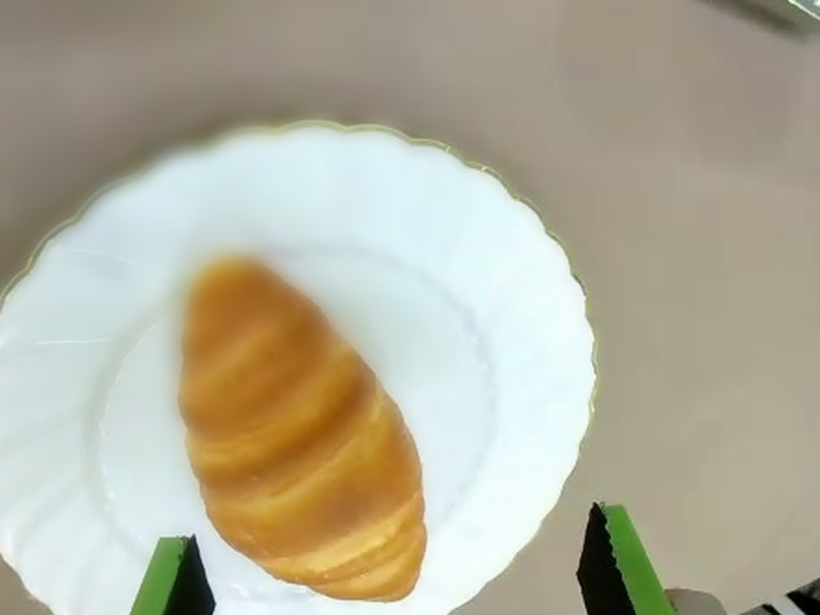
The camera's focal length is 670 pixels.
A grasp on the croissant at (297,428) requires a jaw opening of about 2.6 inches.
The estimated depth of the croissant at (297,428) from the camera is 7.3 inches.
